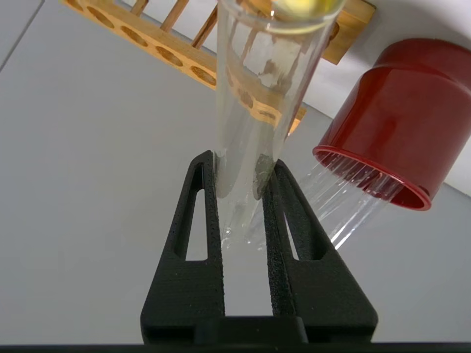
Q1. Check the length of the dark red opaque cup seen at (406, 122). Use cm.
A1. Around 11.0 cm, longest side.

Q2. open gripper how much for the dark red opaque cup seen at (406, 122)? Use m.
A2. 0.074 m, roughly.

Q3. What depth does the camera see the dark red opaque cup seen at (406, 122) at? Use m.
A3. 0.181 m, roughly.

